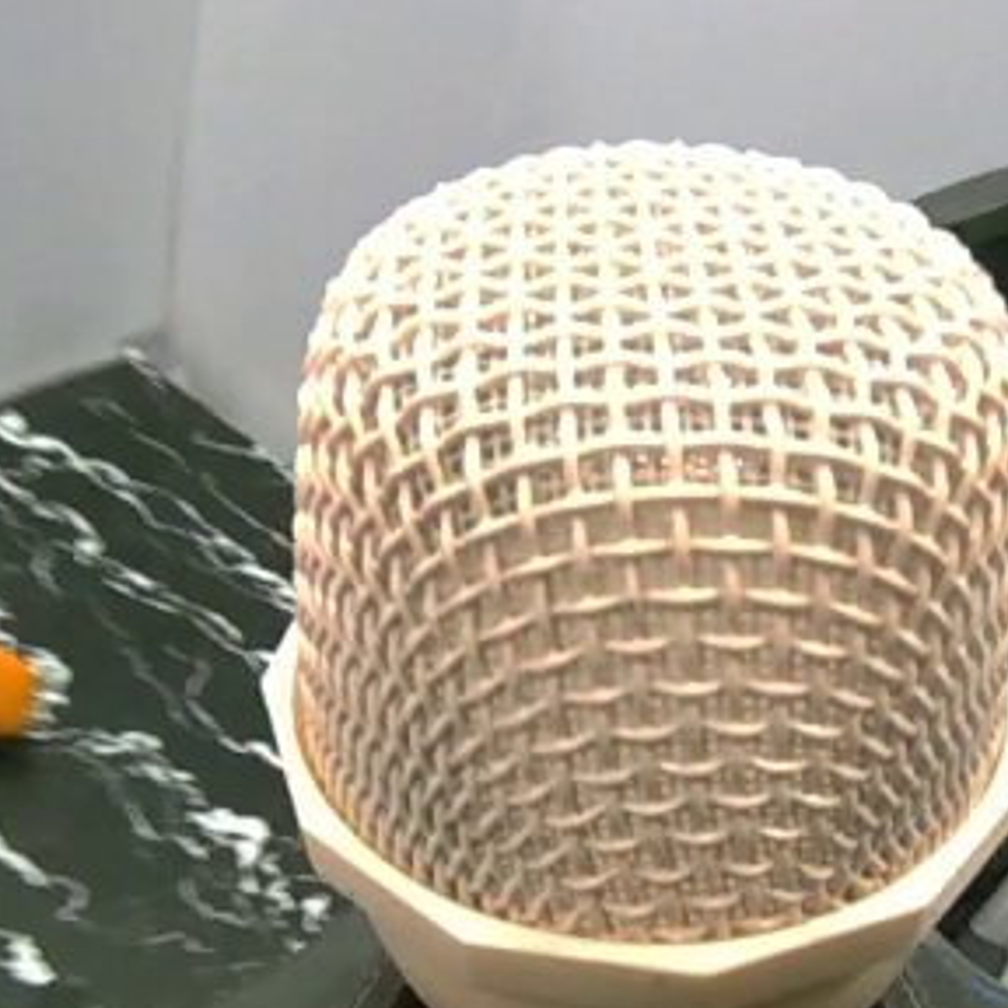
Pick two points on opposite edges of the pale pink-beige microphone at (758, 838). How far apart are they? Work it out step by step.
Real size ≈ 4.6 cm
Edge pixels: (311, 843), (1000, 836)
Apparent size = √((1000 − 311)² + (843 − 836)²) = 689 px
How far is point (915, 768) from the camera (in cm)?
8.7
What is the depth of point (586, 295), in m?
0.079
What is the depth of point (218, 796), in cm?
73.6
